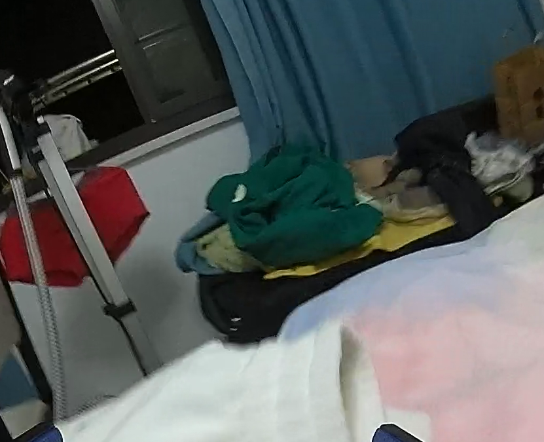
How much extra depth does the surface at (181, 53) have over the point at pixel (535, 88) in centimetres? A rough figure will do. 26cm
Distance from camera: which is greater, the bed cover at pixel (541, 347) or the surface at (80, 224)? the surface at (80, 224)
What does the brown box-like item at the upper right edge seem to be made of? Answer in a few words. Cardboard or brown paper
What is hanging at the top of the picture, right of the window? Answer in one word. Curtain
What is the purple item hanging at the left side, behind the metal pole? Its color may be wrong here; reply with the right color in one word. Red
